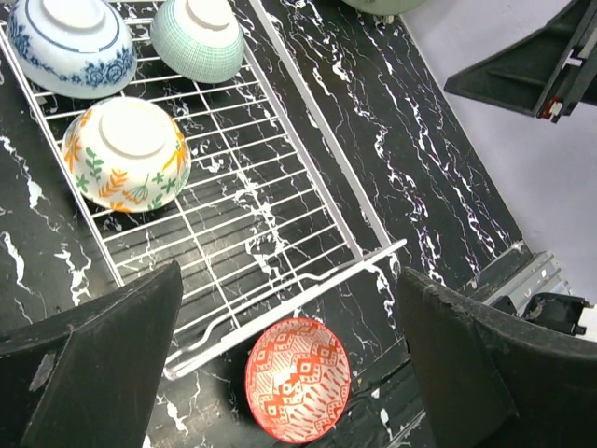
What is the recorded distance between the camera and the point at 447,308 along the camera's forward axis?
99 mm

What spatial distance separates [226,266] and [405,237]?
29.2 cm

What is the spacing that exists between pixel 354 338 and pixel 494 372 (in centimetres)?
41.3

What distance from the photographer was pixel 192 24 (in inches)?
15.41

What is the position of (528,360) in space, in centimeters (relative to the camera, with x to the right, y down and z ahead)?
(4.3, 2.4, 6.5)

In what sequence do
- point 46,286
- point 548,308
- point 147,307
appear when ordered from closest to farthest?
point 147,307 < point 46,286 < point 548,308

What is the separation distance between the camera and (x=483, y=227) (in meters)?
0.664

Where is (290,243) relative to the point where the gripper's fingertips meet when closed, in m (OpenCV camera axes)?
(0.000, 0.002, 0.323)

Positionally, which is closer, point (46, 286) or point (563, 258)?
point (46, 286)

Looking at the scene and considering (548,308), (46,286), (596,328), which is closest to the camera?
(46,286)

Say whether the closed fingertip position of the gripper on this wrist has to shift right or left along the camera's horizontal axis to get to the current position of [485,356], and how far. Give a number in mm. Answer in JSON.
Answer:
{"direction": "right", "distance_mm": 44}

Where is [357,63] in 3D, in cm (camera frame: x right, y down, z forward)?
(11.7, -28.8, 64.4)

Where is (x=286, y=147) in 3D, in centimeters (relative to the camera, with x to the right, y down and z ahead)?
(-0.7, -11.1, 51.7)

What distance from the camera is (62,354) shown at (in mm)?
73

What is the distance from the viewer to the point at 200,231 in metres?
0.423

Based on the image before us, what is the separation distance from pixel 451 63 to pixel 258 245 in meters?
0.606

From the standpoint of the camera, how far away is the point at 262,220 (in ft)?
1.522

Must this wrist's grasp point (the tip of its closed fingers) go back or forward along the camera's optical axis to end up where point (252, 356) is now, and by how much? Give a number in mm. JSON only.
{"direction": "forward", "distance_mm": 200}

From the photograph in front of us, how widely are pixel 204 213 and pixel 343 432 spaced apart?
0.307m

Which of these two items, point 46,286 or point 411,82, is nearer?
point 46,286

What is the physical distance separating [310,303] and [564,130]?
56.1 cm

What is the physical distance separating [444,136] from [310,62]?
0.297m

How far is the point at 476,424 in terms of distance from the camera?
84 millimetres

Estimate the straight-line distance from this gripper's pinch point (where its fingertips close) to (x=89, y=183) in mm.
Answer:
259

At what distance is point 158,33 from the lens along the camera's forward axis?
1.318 ft

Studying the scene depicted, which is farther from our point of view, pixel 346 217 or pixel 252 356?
pixel 346 217

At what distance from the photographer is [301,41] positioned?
0.597 meters
